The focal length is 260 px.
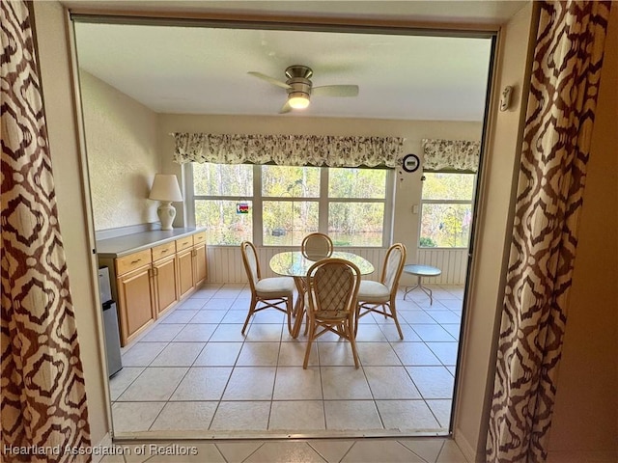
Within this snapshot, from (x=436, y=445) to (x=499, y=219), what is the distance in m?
1.21

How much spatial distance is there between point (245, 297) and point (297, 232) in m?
1.17

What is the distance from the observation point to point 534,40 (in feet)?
3.18

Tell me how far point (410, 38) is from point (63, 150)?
2.05m

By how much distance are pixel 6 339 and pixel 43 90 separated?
92 centimetres

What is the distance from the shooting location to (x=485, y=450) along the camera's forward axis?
1.22 metres

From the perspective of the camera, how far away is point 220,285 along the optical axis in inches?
149

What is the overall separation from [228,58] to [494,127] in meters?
1.91

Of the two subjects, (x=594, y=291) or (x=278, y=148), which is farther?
(x=278, y=148)

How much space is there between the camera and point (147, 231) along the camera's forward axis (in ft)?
10.5

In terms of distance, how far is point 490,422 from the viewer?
44.9 inches

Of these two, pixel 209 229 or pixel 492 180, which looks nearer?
pixel 492 180

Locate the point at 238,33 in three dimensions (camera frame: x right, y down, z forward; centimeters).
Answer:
(-46, -130, 170)

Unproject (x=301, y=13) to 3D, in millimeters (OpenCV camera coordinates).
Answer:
(-31, -923, 1097)

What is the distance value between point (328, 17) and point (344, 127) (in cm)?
258

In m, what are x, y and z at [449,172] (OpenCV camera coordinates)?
(2.05, -0.87, 3.79)

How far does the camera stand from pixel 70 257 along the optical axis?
1111mm

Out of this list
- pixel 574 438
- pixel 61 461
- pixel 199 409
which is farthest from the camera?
pixel 199 409

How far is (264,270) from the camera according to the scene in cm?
390

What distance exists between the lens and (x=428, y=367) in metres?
2.04

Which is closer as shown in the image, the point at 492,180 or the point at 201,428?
the point at 492,180

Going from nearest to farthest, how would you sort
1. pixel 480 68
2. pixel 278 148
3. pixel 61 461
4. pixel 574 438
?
1. pixel 61 461
2. pixel 574 438
3. pixel 480 68
4. pixel 278 148

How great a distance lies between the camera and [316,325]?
2.02m
